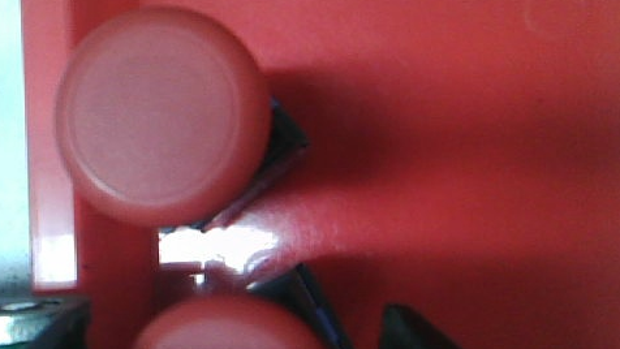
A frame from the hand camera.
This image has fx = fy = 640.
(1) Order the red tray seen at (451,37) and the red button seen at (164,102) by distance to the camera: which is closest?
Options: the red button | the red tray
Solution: the red button
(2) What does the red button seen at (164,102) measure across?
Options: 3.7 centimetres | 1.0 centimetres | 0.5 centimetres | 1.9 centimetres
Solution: 3.7 centimetres
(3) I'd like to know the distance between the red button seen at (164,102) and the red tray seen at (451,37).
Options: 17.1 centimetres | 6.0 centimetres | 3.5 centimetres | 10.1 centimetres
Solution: 10.1 centimetres
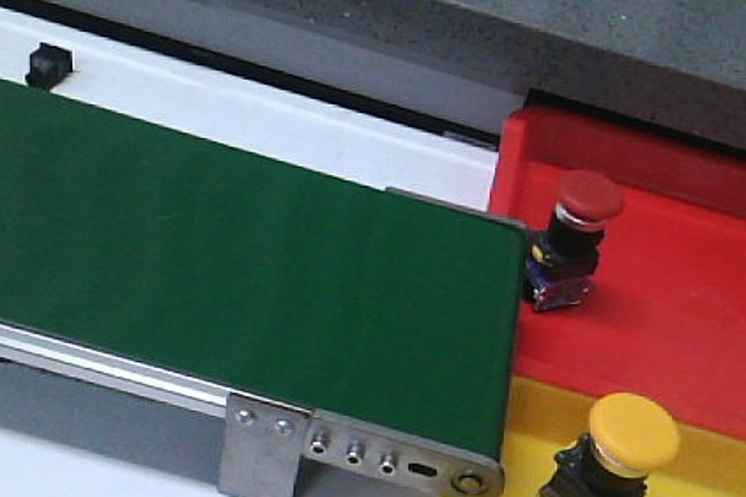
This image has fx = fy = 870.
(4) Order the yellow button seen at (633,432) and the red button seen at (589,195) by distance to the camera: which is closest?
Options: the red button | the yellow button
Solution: the yellow button
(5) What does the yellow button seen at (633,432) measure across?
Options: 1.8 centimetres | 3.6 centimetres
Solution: 3.6 centimetres
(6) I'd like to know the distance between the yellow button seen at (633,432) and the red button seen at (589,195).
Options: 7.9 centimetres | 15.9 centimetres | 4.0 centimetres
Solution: 15.9 centimetres
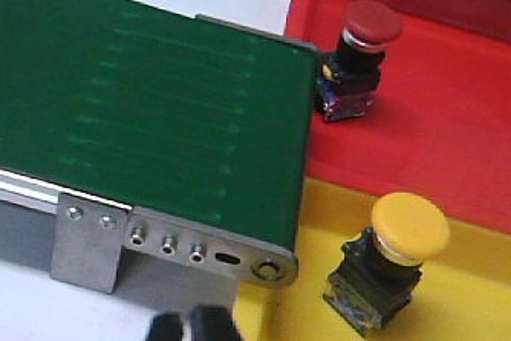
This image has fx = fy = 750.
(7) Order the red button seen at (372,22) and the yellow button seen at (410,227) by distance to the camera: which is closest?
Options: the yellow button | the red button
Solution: the yellow button
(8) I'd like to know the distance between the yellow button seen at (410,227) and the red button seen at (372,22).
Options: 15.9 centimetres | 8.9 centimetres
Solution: 15.9 centimetres
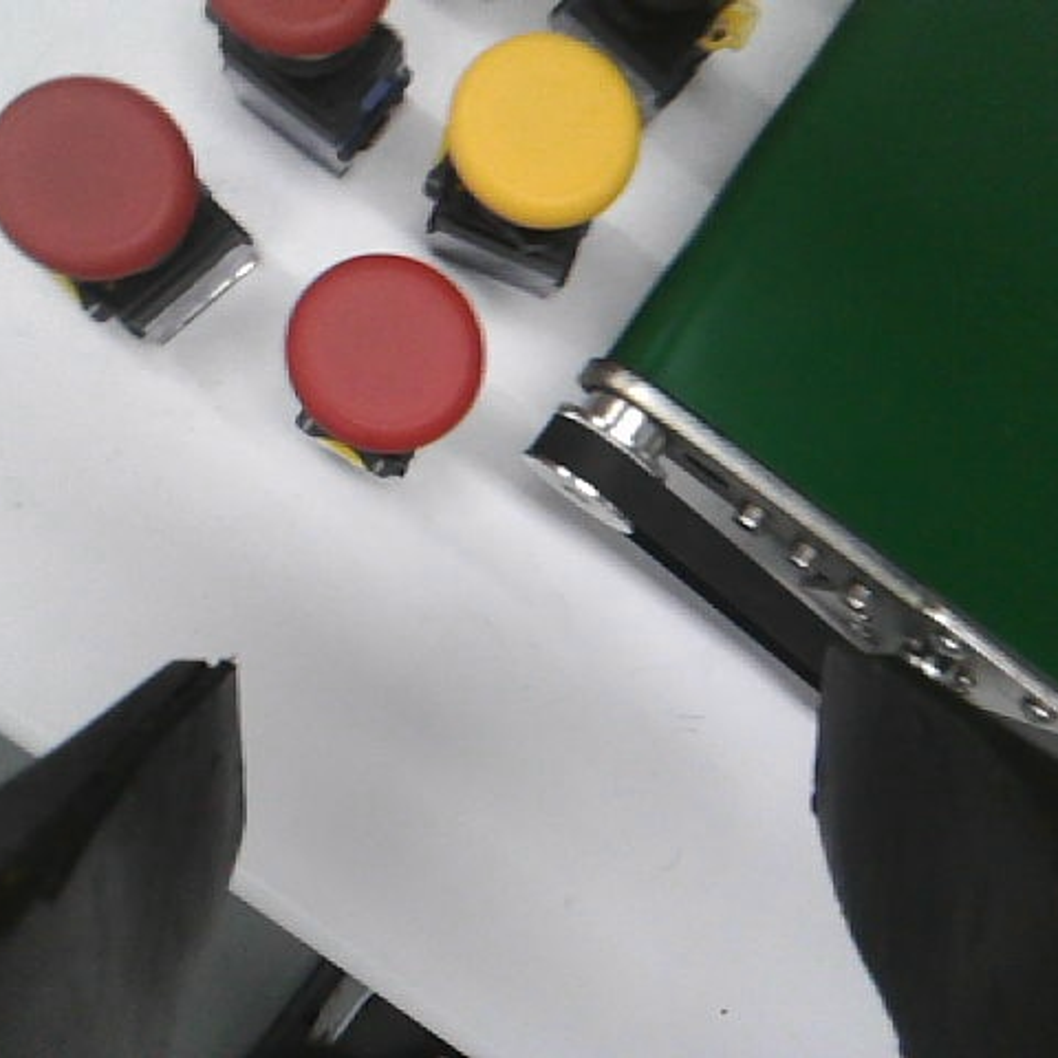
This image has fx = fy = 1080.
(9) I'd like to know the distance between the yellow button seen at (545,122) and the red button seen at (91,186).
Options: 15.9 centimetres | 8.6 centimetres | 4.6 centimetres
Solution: 8.6 centimetres
